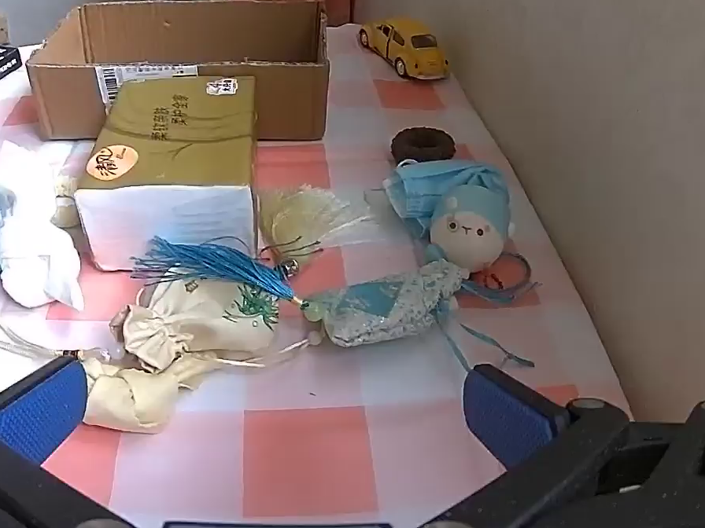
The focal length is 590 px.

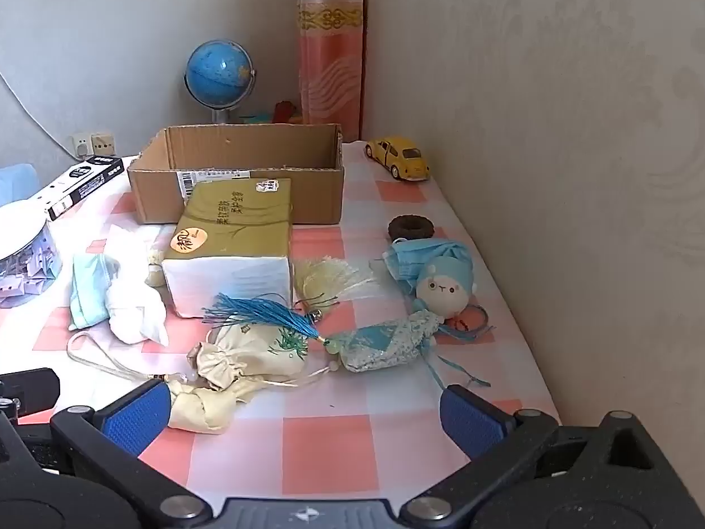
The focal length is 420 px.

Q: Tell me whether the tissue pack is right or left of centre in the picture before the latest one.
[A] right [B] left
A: B
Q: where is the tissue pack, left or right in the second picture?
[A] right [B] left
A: B
